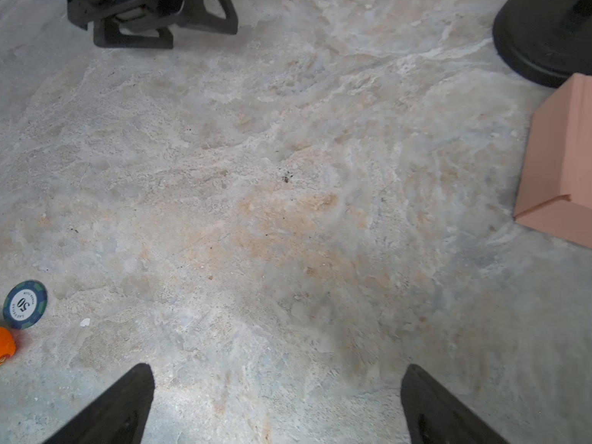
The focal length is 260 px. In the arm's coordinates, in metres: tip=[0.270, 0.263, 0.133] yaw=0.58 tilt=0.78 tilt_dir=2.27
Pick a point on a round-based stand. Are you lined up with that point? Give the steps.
Round-based stand: pixel (566, 30)
Where the gripper would land if lowered straight down: (285, 347)
Offset right in the image ~ 0.260 m
Offset up in the image ~ 0.252 m
Image right, in the arm's axes = (cos(yaw), sin(yaw)) = (cos(0.58), sin(0.58)) = (0.836, 0.548)
Image up, in the arm's axes = (-sin(yaw), cos(yaw)) = (-0.548, 0.836)
Move = offset right * image right + offset up * image up = 0.260 * (0.836, 0.548) + 0.252 * (-0.548, 0.836) = (0.079, 0.353) m
New position = tip + move = (0.270, 0.263) + (0.079, 0.353) = (0.349, 0.616) m
Distance to move = sqrt(0.079**2 + 0.353**2) = 0.362 m
Lined up (within 0.02 m)? 0.362 >= 0.02, so no
